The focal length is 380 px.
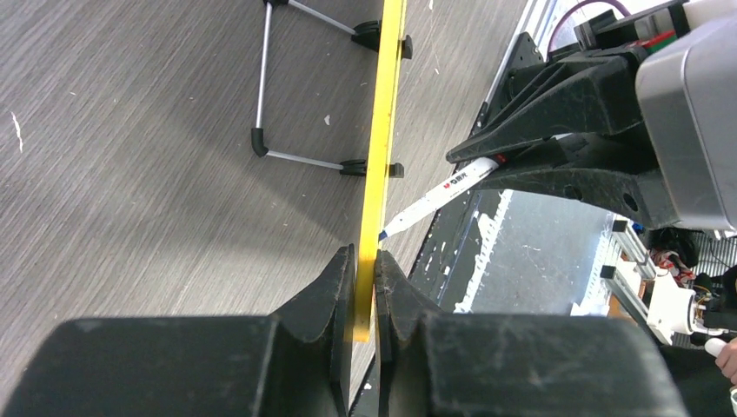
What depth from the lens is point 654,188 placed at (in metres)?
0.12

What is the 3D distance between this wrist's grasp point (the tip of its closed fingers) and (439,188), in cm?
6.9

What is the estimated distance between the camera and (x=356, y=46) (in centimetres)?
40.9

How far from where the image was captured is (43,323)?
257 millimetres

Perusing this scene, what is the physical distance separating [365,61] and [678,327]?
102.0 cm

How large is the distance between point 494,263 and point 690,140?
1.683ft

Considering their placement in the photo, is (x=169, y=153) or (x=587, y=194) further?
(x=169, y=153)

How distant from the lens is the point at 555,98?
0.471 feet

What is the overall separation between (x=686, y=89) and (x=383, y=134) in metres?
0.08

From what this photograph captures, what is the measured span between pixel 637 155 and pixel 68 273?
1.125ft

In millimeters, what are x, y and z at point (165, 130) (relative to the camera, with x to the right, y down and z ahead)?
(-162, -64, 299)

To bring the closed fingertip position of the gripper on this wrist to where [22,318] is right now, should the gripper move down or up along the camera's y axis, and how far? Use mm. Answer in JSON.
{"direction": "down", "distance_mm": 55}

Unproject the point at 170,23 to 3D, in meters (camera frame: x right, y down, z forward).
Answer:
(-0.159, -0.151, 0.299)

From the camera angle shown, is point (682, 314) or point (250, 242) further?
point (682, 314)

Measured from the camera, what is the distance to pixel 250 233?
0.34 m

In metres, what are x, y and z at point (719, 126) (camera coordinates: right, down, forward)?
(0.068, -0.016, 0.072)

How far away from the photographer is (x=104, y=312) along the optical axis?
10.93 inches

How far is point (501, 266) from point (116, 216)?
503mm

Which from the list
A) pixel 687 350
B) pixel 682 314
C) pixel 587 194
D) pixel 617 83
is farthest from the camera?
pixel 687 350

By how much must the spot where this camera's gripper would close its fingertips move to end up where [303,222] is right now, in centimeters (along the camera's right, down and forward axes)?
(-6.2, -0.6, 22.6)

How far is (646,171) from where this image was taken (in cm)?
12.3

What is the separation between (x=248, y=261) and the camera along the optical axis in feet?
1.12

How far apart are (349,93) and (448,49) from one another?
0.18 m

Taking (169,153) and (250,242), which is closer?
(169,153)

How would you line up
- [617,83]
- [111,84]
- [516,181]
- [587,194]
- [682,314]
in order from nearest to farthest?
[617,83], [587,194], [516,181], [111,84], [682,314]

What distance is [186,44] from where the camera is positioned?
30.7 cm

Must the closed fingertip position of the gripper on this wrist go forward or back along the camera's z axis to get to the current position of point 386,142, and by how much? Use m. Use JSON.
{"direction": "back", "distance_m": 0.018}
